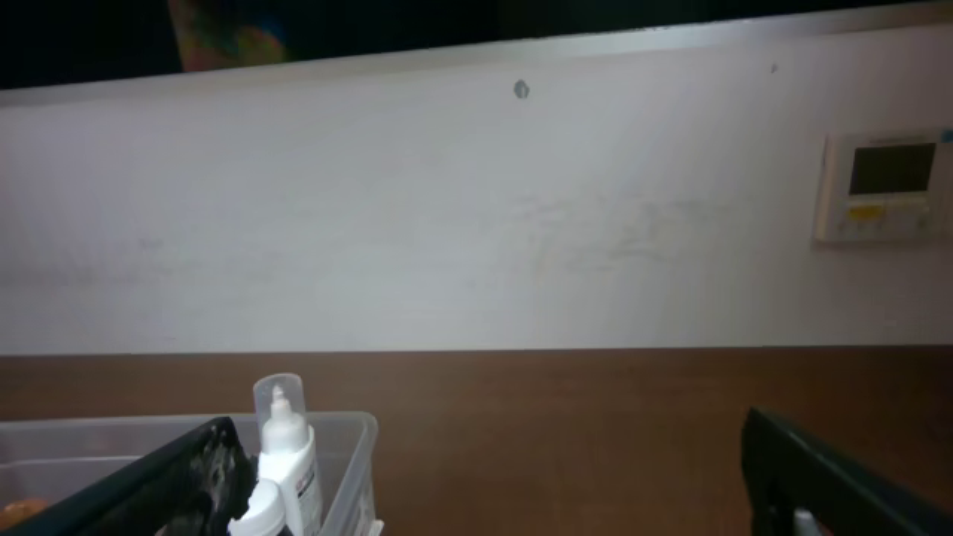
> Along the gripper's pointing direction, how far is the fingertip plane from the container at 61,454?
0.201 m.
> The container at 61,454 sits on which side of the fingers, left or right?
Left.
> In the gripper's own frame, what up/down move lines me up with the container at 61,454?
Down 0.214 m.
